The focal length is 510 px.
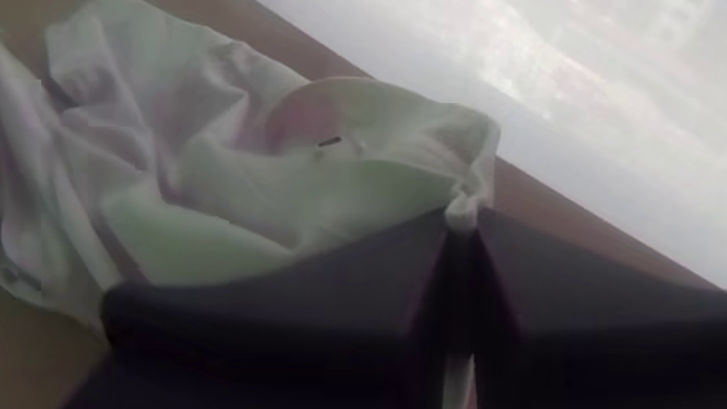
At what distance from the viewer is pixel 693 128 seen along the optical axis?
513 mm

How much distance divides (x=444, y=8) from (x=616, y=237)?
386mm

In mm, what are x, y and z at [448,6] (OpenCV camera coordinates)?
(108, -257, 617)

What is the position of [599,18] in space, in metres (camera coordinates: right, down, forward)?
(0.265, -0.204, 0.495)

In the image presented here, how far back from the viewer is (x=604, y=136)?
2.005ft

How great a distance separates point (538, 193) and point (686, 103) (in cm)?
26.5

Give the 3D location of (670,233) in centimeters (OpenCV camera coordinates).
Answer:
(44.8, 6.3, 65.5)

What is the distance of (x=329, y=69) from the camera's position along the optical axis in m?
0.449

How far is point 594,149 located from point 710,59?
0.728ft

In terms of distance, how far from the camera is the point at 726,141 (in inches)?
19.44

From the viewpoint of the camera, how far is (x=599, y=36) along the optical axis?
51.2cm

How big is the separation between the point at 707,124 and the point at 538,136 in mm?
246

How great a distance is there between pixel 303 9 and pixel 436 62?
25.9 centimetres

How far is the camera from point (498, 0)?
1.851ft

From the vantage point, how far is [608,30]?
49.9cm

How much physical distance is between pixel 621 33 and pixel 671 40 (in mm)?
60

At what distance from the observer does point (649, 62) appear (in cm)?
49.3

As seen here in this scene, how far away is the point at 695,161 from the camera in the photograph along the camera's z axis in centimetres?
54.2
